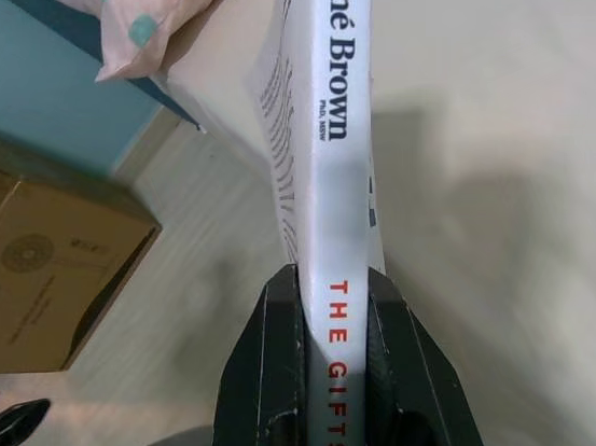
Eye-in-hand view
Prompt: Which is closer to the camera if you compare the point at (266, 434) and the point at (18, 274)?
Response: The point at (266, 434)

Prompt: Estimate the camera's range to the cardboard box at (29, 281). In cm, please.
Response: Approx. 86.7 cm

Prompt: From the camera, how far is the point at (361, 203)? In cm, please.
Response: Approx. 7.4 cm

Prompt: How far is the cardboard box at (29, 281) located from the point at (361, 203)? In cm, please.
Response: Approx. 97.4 cm

